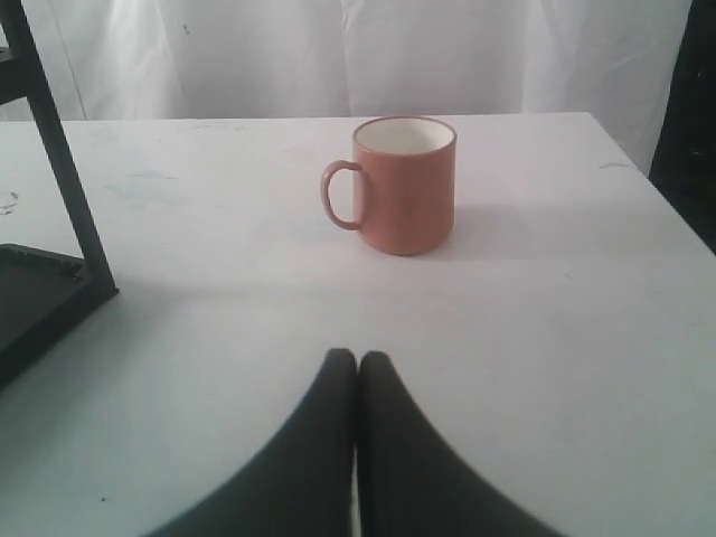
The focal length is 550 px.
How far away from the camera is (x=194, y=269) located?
450 mm

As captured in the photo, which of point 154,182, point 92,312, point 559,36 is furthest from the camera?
point 559,36

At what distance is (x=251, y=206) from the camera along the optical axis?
0.534 metres

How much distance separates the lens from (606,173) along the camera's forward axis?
1.837 ft

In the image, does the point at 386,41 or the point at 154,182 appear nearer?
the point at 154,182

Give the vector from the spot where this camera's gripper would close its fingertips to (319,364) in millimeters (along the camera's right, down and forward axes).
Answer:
(-23, 45, 234)

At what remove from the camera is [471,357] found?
0.353m

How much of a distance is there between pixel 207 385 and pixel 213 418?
0.027m

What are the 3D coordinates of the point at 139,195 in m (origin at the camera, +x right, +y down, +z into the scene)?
(-0.221, -0.051, 0.565)

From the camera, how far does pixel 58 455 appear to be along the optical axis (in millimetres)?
305

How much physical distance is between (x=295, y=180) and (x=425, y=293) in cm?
22.8

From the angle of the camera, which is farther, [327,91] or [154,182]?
[327,91]

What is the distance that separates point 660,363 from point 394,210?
0.205 m

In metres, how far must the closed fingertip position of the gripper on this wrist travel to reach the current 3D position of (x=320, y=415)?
0.034

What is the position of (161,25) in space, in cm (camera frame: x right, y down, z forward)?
(-26.8, -30.3, 76.5)

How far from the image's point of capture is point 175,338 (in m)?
0.381

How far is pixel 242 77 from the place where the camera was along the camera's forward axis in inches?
31.32

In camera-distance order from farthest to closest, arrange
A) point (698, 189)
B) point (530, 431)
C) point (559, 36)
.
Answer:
point (698, 189) > point (559, 36) > point (530, 431)

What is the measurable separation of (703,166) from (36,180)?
6.722ft

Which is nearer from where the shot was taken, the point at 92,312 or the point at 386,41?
the point at 92,312

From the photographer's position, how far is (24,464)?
302 millimetres

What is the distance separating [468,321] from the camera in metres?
0.382

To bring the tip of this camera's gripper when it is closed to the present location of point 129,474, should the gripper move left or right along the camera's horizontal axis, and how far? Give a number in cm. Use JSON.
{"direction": "left", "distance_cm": 11.9}

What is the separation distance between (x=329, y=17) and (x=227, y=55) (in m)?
0.154

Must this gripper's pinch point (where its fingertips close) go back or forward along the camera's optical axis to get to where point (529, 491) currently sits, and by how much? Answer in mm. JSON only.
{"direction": "forward", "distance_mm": 156}

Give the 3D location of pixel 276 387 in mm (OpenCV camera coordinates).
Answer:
(-49, 87, 339)

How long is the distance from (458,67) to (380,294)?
479 millimetres
